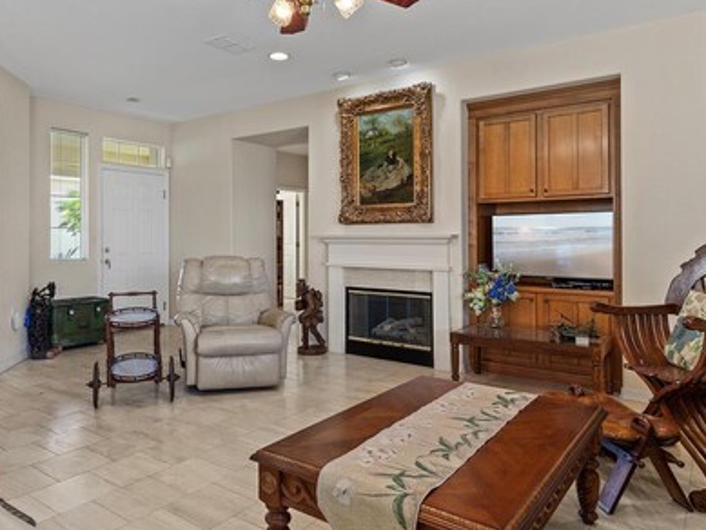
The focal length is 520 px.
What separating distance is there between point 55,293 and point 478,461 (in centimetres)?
523

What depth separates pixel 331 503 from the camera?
1.64m

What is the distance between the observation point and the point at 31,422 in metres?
3.34

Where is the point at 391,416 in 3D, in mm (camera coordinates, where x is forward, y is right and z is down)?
(2214, 148, 630)

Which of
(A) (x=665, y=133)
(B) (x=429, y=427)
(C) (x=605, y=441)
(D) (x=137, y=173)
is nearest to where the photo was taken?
(B) (x=429, y=427)

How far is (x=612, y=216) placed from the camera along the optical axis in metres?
4.46

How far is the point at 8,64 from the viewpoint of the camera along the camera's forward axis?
426cm

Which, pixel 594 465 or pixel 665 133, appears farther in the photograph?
pixel 665 133

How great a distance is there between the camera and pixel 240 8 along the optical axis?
3389 mm

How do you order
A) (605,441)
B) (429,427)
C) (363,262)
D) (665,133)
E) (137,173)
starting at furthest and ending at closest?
1. (137,173)
2. (363,262)
3. (665,133)
4. (605,441)
5. (429,427)

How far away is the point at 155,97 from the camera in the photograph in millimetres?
5523

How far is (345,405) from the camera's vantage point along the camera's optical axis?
388 cm

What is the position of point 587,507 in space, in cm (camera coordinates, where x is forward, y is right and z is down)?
(239, 100, 104)

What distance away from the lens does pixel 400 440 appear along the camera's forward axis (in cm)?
196

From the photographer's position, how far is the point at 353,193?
17.7 feet

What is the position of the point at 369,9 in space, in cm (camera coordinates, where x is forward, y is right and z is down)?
(354, 10, -176)

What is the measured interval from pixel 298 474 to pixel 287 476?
0.07 m

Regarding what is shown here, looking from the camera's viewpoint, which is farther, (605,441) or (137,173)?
(137,173)

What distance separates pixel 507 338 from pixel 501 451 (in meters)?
2.36

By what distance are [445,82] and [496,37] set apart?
29.1 inches

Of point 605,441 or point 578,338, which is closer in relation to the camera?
point 605,441

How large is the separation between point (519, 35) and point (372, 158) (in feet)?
5.64

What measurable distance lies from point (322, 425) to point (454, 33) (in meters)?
3.26
